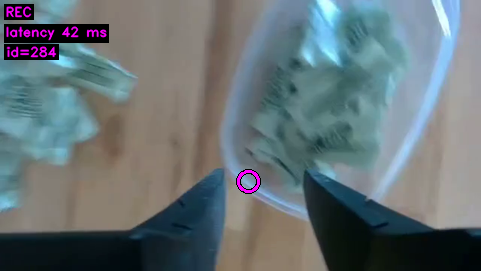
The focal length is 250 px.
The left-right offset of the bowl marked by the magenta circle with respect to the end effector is 0.007 meters to the left.
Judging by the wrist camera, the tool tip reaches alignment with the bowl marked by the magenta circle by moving down.
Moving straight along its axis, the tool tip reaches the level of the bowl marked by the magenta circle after 0.059 meters.
